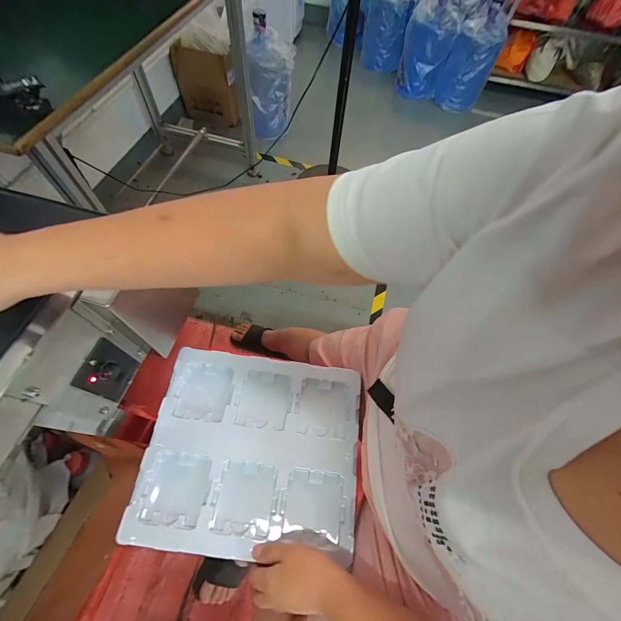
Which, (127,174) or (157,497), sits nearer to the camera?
(157,497)

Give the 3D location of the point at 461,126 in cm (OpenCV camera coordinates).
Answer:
(103.9, -127.0, 207.2)

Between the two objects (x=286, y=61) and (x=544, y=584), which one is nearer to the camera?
(x=544, y=584)

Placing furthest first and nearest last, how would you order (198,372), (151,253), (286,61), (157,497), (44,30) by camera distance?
(286,61) > (44,30) > (198,372) > (157,497) > (151,253)

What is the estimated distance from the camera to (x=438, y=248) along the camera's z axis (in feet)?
0.579

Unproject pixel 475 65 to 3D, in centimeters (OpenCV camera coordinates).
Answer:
(94.0, -139.2, 171.3)

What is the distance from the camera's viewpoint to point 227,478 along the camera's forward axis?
449mm

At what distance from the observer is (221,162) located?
1.437m

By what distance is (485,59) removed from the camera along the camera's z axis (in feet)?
5.619

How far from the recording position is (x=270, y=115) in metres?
1.551

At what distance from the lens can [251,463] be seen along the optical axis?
458mm

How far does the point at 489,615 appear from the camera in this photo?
168 millimetres

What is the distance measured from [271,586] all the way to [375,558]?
5.30 inches

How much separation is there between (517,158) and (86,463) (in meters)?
0.857

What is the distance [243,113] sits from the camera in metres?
1.512

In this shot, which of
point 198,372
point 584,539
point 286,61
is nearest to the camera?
point 584,539

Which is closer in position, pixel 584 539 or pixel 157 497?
pixel 584 539

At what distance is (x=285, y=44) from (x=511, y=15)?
1266 millimetres

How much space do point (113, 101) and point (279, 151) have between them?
77.3 cm

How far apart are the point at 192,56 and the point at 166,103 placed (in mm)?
255

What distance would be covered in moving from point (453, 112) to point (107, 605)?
8.939 feet

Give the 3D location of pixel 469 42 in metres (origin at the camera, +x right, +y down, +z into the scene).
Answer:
(0.851, -1.433, 1.610)

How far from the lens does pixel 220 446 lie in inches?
18.22
